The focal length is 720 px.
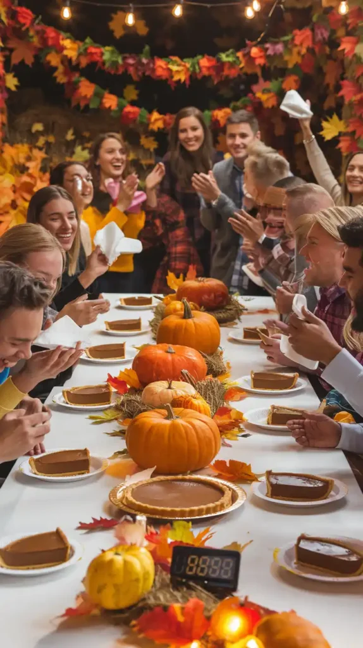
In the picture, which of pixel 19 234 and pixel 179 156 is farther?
pixel 179 156

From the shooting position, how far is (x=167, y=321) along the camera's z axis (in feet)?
8.91

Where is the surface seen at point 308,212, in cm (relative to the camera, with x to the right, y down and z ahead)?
(57, -50, 322)

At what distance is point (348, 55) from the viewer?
16.1ft

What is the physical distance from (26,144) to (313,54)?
97.4 inches

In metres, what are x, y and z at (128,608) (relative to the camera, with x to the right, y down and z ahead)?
(-0.08, 0.43, 1.09)

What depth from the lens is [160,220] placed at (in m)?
5.82

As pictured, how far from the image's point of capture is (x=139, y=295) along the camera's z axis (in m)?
4.40

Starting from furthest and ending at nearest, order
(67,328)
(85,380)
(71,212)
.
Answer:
(71,212) > (85,380) > (67,328)

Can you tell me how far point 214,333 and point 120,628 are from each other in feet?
5.57

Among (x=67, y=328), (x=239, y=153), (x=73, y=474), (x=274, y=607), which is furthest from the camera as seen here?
(x=239, y=153)

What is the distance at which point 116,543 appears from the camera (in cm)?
131

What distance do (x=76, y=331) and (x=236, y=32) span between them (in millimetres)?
4956

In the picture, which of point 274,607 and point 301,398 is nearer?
point 274,607

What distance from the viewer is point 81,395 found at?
2.18 m

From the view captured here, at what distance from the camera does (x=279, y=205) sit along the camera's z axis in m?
3.87

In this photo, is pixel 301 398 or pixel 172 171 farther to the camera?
pixel 172 171

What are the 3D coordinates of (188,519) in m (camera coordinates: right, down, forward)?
(0.01, 0.38, 1.39)

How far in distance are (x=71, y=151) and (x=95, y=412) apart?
456 centimetres

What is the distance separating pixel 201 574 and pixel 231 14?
5911mm

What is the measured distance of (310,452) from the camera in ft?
6.07

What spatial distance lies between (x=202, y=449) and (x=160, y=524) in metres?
0.31

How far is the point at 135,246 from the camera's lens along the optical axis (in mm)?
3361
